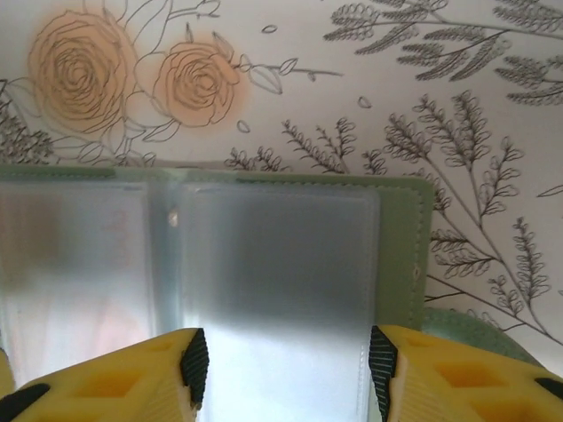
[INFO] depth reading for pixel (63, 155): 12.2 centimetres
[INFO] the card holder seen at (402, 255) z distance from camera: 10.6 centimetres
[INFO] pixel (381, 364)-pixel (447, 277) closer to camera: Pixel (381, 364)
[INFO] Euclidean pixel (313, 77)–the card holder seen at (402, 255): 6.0 centimetres
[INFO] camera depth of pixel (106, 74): 11.4 centimetres
